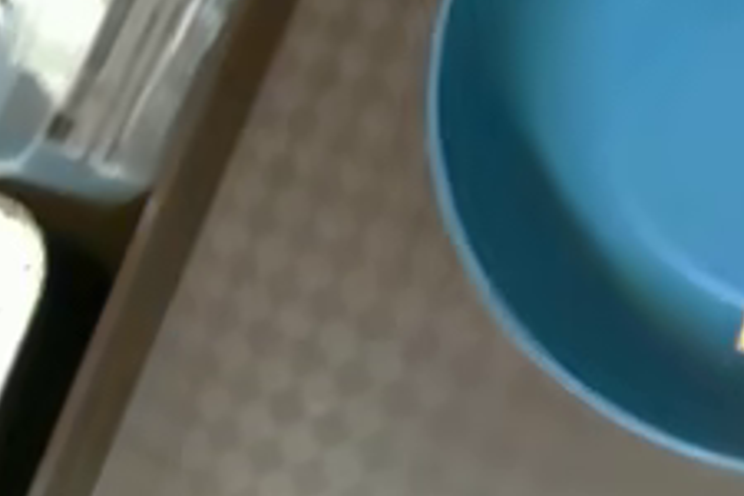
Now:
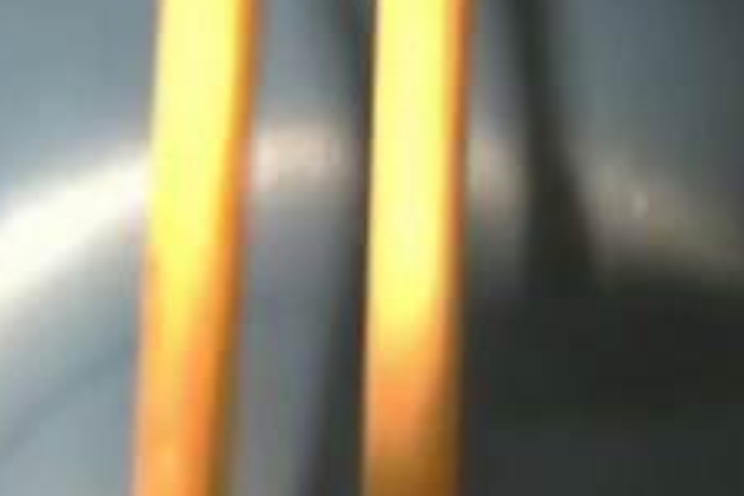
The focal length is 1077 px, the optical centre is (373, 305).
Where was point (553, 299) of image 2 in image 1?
out of view
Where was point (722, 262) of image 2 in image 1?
out of view
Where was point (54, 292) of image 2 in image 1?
out of view
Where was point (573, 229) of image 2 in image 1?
out of view
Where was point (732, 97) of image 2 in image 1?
out of view
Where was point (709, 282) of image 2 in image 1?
out of view
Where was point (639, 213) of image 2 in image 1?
out of view
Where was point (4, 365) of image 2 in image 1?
out of view
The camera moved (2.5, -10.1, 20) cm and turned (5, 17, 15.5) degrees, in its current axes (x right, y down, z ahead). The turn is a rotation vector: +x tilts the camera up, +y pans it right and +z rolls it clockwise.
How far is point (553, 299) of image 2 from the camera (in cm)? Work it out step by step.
Same point in image 1: out of view, so can't triangulate
Depth by eye ≈ 12.1 cm
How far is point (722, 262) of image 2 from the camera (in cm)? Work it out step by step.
Same point in image 1: out of view, so can't triangulate
Depth by eye ≈ 11.3 cm
